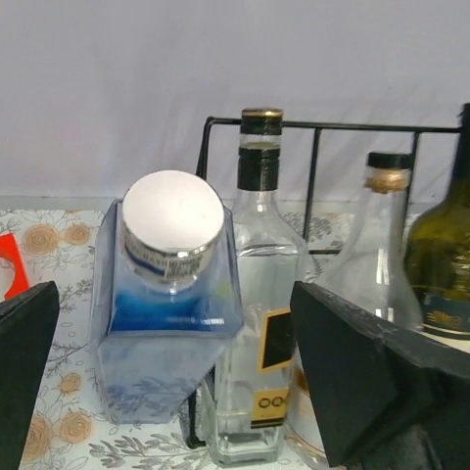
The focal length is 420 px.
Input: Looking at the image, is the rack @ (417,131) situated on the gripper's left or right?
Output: Right
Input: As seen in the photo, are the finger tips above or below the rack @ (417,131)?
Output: Below
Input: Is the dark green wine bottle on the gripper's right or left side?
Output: Right
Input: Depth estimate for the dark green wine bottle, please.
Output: 31.6 cm
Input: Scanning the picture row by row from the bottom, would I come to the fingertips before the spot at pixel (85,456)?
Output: No
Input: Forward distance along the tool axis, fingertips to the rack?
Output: 19.4 cm
